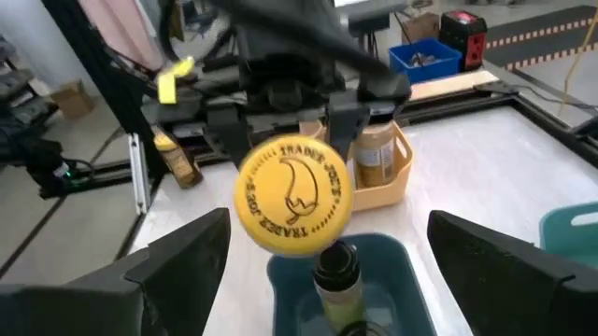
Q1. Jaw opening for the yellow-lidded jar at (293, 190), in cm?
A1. roughly 5.0 centimetres

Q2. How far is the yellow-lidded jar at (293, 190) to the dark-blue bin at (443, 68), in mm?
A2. roughly 2870 millimetres

